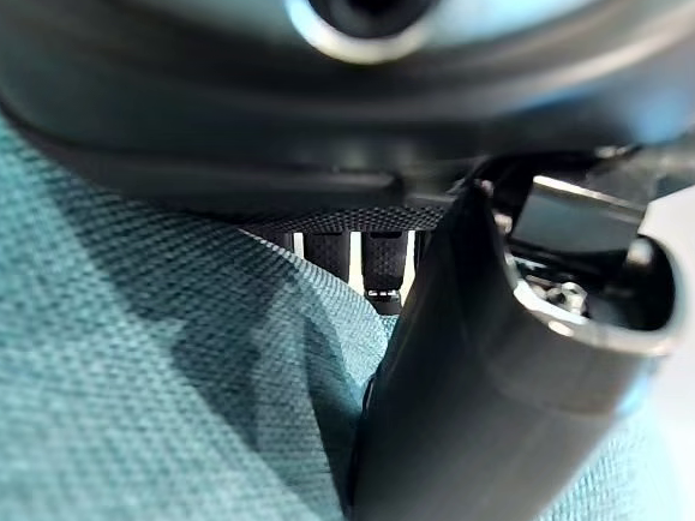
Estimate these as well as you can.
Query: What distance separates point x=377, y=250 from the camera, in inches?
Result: 5.2
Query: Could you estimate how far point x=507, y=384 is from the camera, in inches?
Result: 2.3
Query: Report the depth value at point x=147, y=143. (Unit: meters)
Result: 0.061
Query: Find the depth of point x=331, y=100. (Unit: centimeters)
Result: 5.4
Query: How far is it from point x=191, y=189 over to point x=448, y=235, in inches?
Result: 2.0
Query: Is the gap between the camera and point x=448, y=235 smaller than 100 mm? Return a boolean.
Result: true
